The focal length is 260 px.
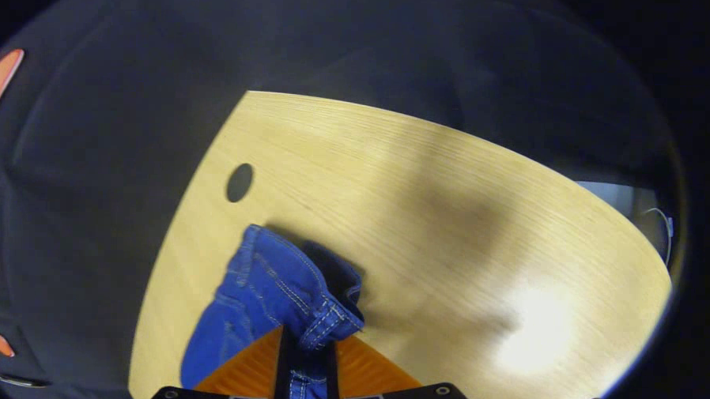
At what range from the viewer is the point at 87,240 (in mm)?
206

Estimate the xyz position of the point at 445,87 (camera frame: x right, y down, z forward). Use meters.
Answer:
(0.201, -0.267, 0.462)

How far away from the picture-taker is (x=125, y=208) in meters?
0.260

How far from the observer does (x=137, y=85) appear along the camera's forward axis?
0.207 meters

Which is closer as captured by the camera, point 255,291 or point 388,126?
point 255,291

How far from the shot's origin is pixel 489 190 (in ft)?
0.479

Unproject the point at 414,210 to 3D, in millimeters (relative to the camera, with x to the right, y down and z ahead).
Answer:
(40, 8, 167)

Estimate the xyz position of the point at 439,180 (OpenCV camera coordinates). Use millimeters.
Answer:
(58, -15, 166)

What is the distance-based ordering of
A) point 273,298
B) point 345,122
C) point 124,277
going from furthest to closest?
point 124,277
point 345,122
point 273,298

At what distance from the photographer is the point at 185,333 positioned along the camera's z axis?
9.49 inches

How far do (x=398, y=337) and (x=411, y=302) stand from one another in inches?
1.08

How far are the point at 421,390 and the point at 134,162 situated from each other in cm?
40.7

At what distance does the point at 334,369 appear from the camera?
0.270 ft

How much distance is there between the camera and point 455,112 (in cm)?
50.0

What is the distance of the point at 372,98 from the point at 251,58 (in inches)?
9.43

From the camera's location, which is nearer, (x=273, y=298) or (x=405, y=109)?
(x=273, y=298)

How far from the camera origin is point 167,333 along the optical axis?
0.873ft

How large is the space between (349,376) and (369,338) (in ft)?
0.235

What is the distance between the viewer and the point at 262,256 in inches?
7.25

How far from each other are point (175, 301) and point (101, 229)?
0.175 metres

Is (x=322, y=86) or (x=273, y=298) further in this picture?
(x=322, y=86)

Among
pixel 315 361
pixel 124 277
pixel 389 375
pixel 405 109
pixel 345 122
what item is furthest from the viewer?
pixel 405 109

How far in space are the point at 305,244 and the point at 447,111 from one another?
18.47 inches
